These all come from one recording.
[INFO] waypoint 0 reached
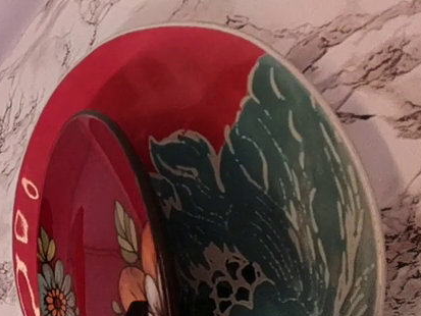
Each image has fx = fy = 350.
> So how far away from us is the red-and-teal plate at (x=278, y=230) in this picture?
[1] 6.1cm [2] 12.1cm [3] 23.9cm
2
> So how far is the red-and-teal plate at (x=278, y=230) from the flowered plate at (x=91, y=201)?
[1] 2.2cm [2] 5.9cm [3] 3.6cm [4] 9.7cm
4
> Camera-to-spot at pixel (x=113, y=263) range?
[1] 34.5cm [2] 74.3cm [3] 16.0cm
3
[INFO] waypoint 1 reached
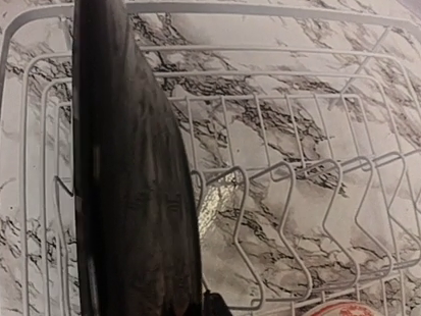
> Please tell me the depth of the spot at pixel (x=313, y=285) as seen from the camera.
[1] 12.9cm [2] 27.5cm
2
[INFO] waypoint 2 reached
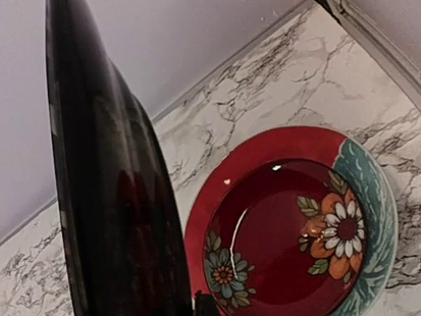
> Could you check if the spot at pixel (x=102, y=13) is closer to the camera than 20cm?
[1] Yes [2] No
2
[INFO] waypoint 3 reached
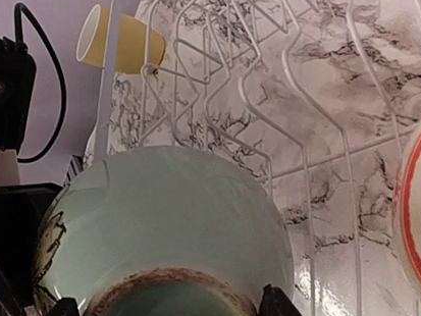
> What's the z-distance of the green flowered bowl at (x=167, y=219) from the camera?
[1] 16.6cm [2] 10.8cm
2
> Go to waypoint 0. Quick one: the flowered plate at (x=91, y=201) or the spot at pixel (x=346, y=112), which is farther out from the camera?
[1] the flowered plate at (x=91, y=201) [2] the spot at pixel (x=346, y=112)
1
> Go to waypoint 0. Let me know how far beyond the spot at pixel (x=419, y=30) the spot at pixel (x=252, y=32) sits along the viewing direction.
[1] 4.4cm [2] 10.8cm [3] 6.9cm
1
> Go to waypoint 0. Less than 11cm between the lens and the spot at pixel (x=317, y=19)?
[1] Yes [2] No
2
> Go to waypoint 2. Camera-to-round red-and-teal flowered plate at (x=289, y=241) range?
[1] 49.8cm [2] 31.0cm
2
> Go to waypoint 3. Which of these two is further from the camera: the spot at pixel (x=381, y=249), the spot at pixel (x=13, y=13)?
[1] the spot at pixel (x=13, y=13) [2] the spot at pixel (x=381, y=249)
1
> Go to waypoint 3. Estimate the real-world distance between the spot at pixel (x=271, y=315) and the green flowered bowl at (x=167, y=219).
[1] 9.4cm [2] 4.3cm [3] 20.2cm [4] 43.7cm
2
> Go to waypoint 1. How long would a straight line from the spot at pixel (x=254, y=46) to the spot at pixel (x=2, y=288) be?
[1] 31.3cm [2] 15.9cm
1
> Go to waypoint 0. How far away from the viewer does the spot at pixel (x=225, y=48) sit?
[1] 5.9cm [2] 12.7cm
2
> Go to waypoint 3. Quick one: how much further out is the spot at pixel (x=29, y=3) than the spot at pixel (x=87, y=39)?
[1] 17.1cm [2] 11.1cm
2
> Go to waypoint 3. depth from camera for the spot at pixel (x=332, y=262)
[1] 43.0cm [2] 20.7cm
2
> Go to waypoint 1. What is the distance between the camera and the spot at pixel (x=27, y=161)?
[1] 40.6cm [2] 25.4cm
2
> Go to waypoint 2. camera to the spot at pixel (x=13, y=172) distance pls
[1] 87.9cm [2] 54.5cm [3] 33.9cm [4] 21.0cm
2
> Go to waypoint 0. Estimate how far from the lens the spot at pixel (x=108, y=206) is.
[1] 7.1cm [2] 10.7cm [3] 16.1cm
3
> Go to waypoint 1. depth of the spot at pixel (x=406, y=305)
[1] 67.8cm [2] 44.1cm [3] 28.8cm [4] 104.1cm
3
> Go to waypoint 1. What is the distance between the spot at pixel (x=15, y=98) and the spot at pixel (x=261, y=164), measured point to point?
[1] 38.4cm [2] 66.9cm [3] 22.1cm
3
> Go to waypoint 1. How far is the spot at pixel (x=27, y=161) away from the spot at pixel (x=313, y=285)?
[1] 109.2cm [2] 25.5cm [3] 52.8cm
2
